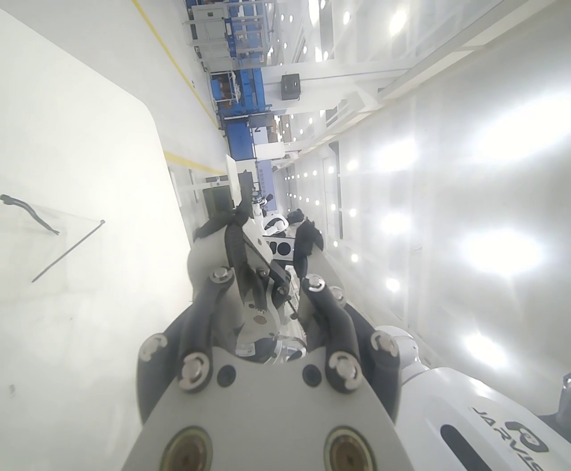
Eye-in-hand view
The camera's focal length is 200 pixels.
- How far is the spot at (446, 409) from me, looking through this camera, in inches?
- Roughly 12.0 in.
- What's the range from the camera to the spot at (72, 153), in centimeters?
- The camera is 29.8 cm from the spot at (72, 153).
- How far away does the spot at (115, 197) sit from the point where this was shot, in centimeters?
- I'd estimate 37.2 cm.
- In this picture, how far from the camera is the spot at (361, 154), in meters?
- Depth: 7.361 m.
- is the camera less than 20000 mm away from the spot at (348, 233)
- Yes
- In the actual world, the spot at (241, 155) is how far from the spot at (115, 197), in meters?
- About 7.157 m, straight-line.
